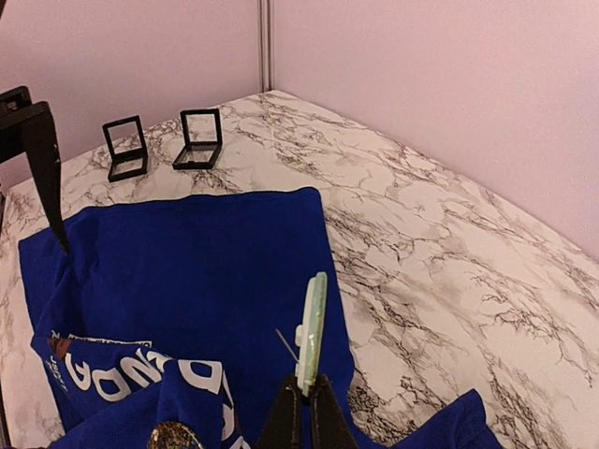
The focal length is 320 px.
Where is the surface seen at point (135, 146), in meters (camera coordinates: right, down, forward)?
(-0.325, -0.151, 0.558)

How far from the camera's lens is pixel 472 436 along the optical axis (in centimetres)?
18.7

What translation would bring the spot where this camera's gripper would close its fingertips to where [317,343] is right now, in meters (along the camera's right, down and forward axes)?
(0.003, -0.019, -0.009)

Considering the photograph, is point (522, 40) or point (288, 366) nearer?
point (288, 366)

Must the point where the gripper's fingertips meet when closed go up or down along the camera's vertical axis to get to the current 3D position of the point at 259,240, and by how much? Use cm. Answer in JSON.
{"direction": "up", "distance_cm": 3.2}

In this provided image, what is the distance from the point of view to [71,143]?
566mm

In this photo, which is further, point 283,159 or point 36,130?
point 283,159

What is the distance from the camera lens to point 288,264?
13.39 inches

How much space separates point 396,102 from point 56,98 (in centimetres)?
68.8

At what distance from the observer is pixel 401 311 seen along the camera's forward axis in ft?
0.98

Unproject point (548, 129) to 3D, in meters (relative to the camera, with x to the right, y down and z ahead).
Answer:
(0.358, -0.135, 0.351)

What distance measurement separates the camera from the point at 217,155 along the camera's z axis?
1.702 ft

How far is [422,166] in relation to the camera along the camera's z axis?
0.51m

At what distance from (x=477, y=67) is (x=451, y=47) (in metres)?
0.06

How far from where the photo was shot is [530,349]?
25.3 cm

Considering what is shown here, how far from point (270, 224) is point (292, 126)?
0.30m

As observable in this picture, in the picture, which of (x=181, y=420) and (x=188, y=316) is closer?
(x=181, y=420)

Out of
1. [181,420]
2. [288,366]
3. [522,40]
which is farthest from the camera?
[522,40]

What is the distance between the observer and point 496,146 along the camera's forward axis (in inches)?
17.04

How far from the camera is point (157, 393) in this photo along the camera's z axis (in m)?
0.15

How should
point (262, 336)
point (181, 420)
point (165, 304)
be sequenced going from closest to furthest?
point (181, 420)
point (262, 336)
point (165, 304)

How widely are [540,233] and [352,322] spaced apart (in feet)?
1.09

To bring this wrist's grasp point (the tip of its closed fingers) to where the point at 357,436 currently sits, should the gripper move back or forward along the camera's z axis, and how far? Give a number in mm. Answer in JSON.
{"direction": "back", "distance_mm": 34}

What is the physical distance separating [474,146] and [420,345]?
35.6cm

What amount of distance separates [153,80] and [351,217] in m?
0.55

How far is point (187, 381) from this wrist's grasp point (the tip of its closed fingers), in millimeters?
87

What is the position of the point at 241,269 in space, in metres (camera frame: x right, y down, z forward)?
(-0.064, 0.050, 0.334)
